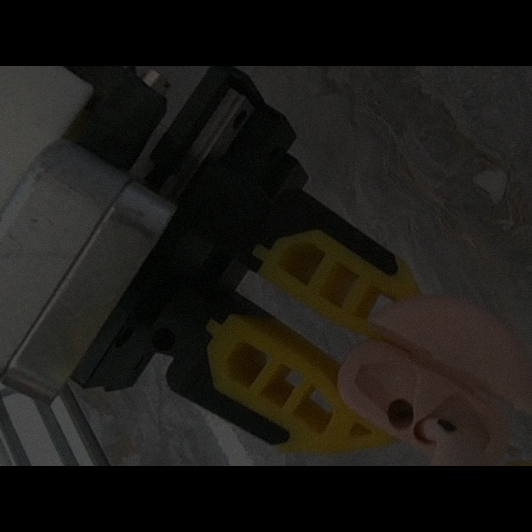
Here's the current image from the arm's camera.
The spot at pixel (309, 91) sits 406 mm from the camera.
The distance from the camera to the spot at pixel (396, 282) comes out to 163 mm.
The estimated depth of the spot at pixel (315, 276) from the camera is 163 mm.
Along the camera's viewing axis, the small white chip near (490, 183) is 337 mm out.
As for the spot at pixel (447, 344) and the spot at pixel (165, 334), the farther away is the spot at pixel (165, 334).
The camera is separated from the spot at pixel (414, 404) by 152 mm.
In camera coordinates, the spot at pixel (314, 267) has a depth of 168 mm.
